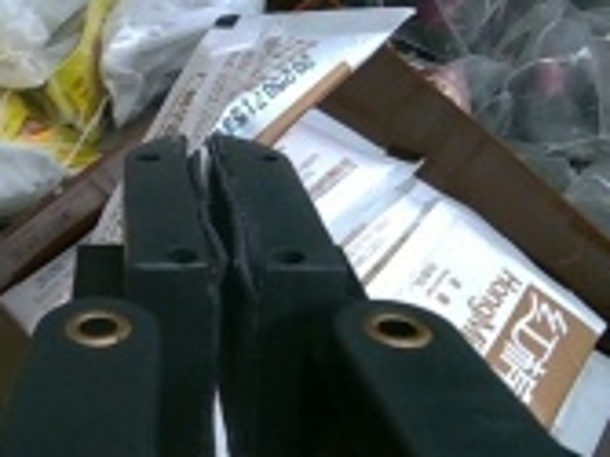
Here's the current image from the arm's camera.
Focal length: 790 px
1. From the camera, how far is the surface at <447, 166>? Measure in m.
I'd estimate 0.227 m.
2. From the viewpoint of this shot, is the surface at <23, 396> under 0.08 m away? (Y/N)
Y
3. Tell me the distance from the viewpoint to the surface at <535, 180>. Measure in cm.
I'd say 21.7 cm.
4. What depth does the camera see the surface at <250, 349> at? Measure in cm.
Roughly 8.1 cm from the viewpoint.
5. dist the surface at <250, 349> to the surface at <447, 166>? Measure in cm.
15.5 cm
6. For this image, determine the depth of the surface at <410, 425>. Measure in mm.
It's roughly 63 mm from the lens.
